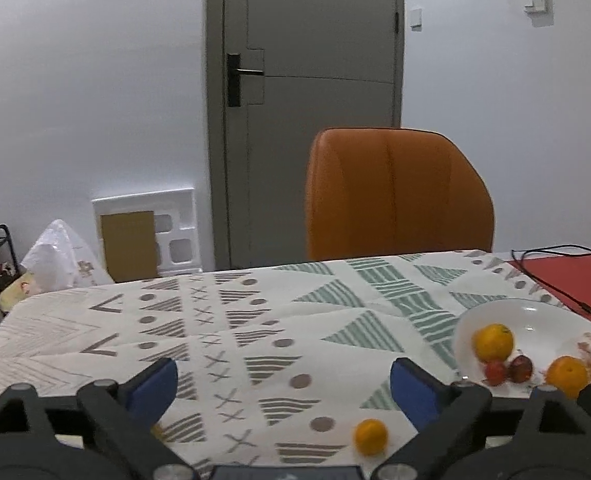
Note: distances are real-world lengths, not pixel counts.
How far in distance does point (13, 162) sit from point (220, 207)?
100.0cm

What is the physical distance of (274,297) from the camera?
1.414 ft

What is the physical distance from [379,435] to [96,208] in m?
1.58

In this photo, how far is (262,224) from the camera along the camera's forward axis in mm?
1739

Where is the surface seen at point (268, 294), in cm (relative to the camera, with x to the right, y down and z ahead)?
(-3.1, 6.2, 43.5)

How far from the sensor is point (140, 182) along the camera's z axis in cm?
154.1

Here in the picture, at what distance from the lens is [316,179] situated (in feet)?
2.28

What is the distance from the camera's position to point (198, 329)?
0.37 m

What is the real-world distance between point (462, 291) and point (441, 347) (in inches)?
4.93

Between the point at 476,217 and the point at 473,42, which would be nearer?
the point at 476,217

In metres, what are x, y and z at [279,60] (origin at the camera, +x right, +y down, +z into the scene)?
(-0.063, -0.766, 1.499)

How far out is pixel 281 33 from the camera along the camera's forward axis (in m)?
1.46

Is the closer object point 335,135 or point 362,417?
point 362,417

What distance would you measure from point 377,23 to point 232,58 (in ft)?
2.23

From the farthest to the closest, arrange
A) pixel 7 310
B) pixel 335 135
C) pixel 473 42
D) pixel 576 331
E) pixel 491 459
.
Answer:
pixel 7 310 → pixel 473 42 → pixel 335 135 → pixel 576 331 → pixel 491 459

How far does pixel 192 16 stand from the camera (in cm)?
134.3

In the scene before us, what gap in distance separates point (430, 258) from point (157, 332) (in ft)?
1.27

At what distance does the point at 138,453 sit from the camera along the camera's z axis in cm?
6.0

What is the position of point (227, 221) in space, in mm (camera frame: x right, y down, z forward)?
(-305, -87, 1696)

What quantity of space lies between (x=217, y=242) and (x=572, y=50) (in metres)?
1.57

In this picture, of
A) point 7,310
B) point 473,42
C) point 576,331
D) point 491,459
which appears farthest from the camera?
point 7,310

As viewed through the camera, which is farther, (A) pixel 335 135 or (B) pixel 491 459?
(A) pixel 335 135

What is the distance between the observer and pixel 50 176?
1.41 metres
